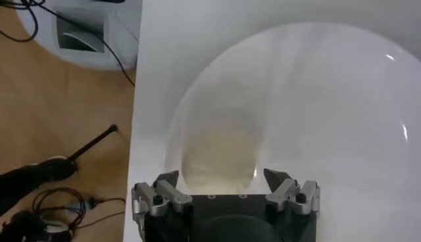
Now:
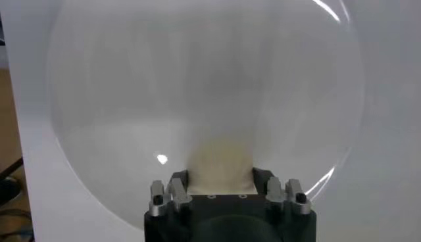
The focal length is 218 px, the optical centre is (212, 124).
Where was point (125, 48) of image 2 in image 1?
[232, 119]
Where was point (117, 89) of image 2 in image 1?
[217, 152]
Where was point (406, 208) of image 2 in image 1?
out of view
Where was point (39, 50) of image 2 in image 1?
[159, 106]
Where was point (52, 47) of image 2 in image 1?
[177, 114]
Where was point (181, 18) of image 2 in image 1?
[286, 100]
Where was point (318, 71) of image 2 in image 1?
[409, 169]
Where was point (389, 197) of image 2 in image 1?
out of view
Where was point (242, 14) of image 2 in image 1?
[343, 104]
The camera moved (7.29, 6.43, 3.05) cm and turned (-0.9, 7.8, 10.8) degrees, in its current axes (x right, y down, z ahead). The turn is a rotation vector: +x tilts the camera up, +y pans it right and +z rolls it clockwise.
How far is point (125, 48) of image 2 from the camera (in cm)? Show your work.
Match in image 1: (232, 119)
Lens distortion: small
Without the rotation = (232, 119) rotated by (0.9, -7.8, -10.8) degrees = (201, 115)
Shift in x = 201 - 125 = 76 px
Pixels from centre = 201 - 212 = -11 px
Depth = (focal length * move right - pixels from centre * move ahead) / shift = (218 * 7.29 - (-11) * 3.05) / 76 = (1589.22 - (-33.55)) / 76 = 1622.77 / 76 = 21.4 cm
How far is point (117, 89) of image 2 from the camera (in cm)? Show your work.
Match in image 1: (217, 152)
Lens distortion: small
Without the rotation = (217, 152) rotated by (0.9, -7.8, -10.8) degrees = (192, 150)
Shift in x = 192 - 117 = 75 px
Pixels from centre = 192 - 212 = -20 px
Depth = (focal length * move right - pixels from centre * move ahead) / shift = (218 * 7.29 - (-20) * 3.05) / 75 = (1589.22 - (-61)) / 75 = 1650.22 / 75 = 22.0 cm
